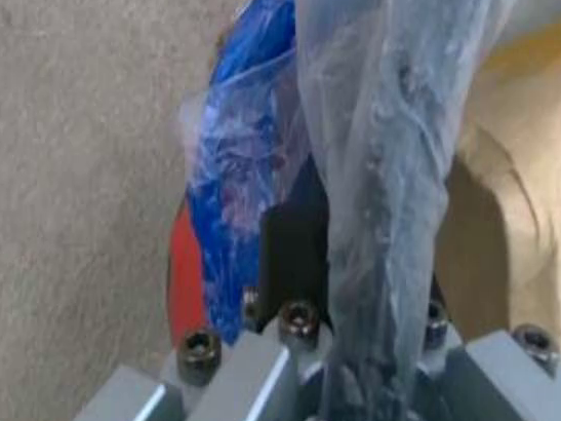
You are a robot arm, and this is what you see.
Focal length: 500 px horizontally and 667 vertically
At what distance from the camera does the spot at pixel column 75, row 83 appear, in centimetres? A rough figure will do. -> Around 37 cm.
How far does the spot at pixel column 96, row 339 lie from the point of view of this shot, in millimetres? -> Close to 370 mm.
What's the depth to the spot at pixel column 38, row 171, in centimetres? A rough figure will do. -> About 35 cm.
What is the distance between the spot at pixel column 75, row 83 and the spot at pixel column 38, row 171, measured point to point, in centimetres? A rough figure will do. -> Roughly 6 cm in a straight line.
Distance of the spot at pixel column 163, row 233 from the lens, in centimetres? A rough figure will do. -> Roughly 41 cm from the viewpoint.
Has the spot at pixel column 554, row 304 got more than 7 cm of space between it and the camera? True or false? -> True.
